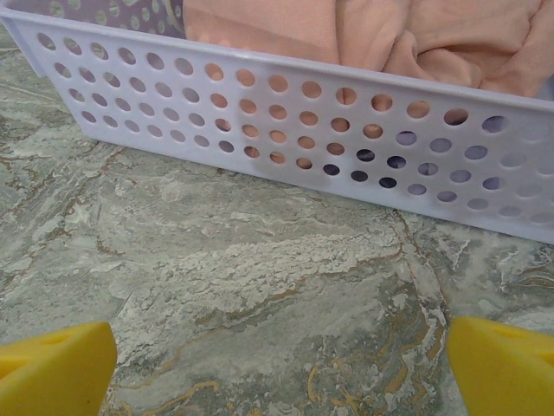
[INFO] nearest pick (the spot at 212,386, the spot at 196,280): spot at 212,386
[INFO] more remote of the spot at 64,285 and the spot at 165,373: spot at 64,285
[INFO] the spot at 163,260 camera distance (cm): 16.8
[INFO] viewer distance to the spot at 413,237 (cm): 18.0
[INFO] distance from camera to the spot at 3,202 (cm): 18.9
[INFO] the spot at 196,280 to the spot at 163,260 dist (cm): 2.1
